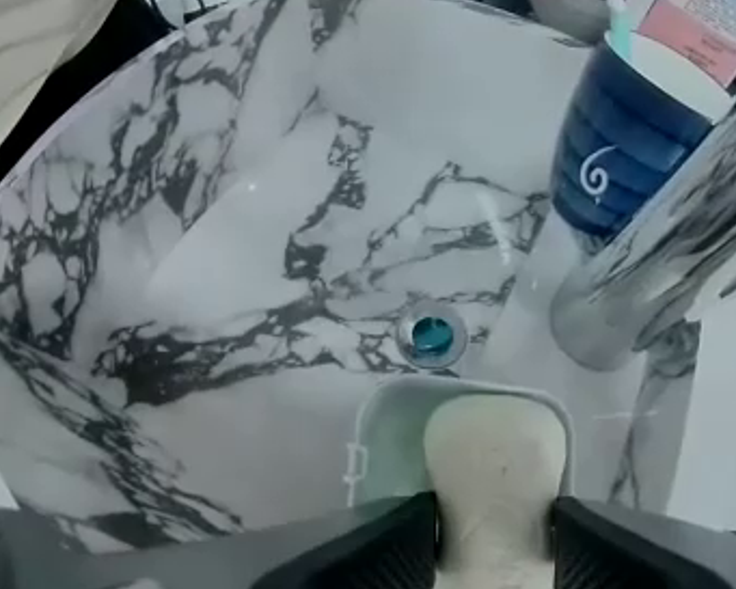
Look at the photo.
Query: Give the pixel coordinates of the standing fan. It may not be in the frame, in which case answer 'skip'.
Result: skip
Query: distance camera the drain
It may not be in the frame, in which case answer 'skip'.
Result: 0.27 metres
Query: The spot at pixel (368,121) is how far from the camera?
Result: 0.39 metres
